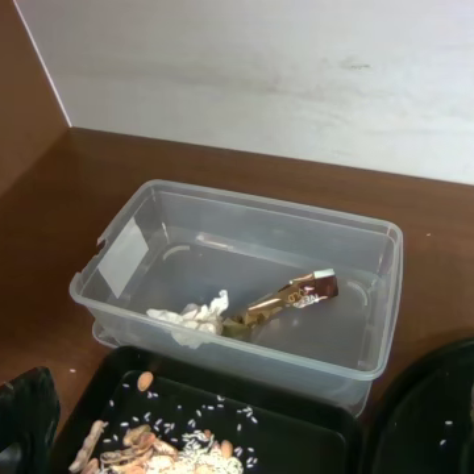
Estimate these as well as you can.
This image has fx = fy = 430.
Report fingertip-to-black tray located at (303, 440) range. Round it.
36 cm
